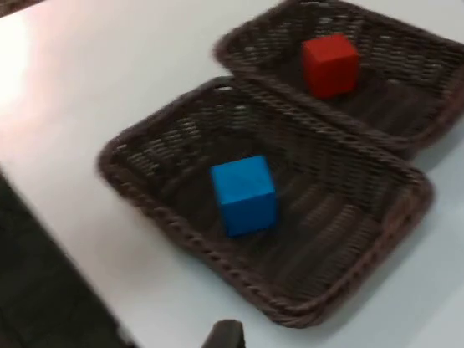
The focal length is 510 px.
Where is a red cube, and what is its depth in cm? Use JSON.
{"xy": [330, 63], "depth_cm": 57.0}
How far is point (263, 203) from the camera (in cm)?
45.7
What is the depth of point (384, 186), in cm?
47.1
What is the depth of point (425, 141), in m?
0.475
